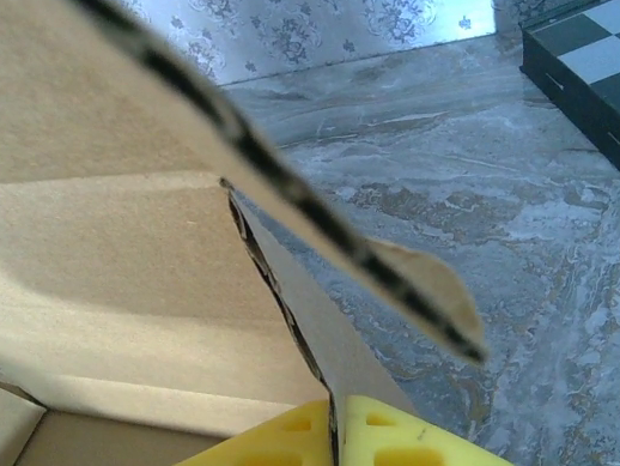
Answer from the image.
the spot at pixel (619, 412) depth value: 205mm.
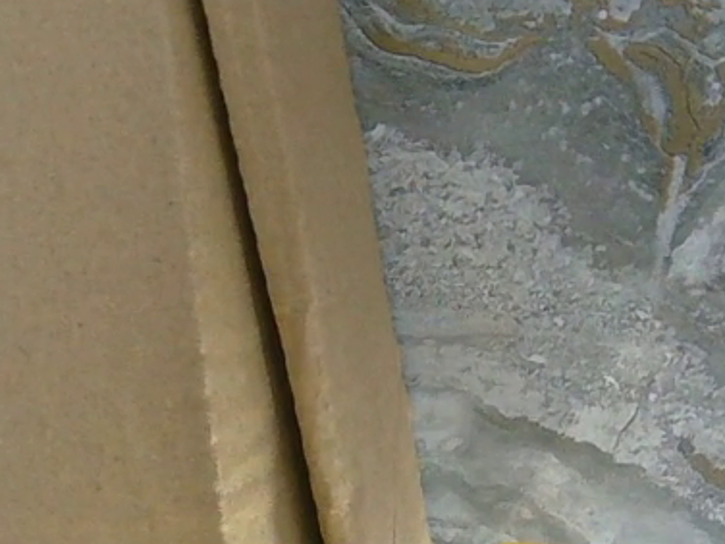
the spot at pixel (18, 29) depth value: 114mm.
